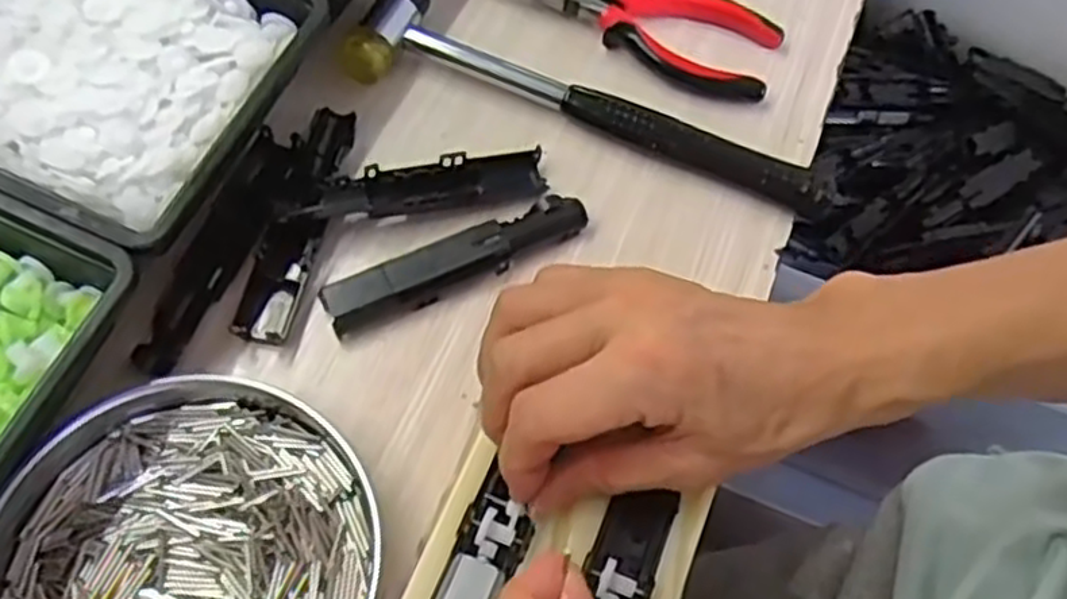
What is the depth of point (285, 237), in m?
0.378
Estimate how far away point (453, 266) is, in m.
0.370
